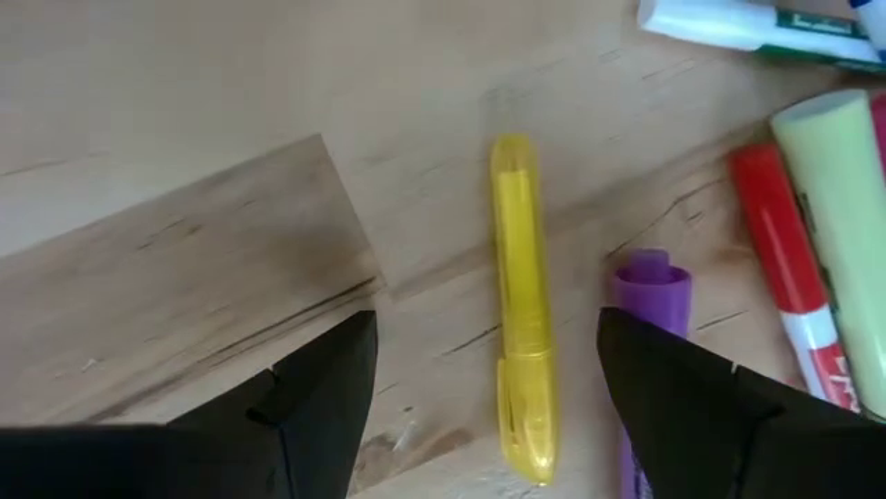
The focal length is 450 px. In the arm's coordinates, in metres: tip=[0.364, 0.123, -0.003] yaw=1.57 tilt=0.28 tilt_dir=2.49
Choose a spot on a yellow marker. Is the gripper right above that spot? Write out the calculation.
Yellow marker: at (522, 297)
Spot straight below the gripper: (488, 317)
Gap right in the image ≈ 0.007 m
Gap up in the image ≈ 0.006 m
Image right, in the arm's axes = (cos(yaw), sin(yaw)) = (cos(1.57), sin(1.57)) = (0.001, 1.000)
Image up, in the arm's axes = (-sin(yaw), cos(yaw)) = (-1.000, 0.001)
Move = gap right * image right + gap up * image up = 0.007 * (0.001, 1.000) + 0.006 * (-1.000, 0.001) = (-0.006, 0.007) m
Target = tip + move = (0.364, 0.123) + (-0.006, 0.007) = (0.358, 0.130) m
Distance to move = sqrt((-0.006)^2 + 0.007^2) = 0.009 m
Lined up (within 0.02 m)? 0.009 < 0.02, so yes
